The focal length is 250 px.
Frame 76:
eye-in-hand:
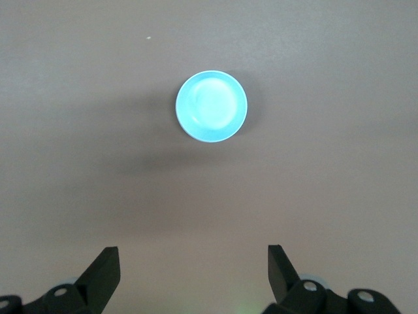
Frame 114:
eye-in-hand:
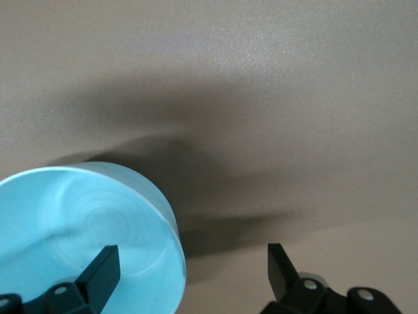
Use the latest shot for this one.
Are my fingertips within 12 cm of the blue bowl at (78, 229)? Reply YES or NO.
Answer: YES
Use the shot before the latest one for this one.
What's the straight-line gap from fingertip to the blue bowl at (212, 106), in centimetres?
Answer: The blue bowl at (212, 106) is 33.6 cm away.
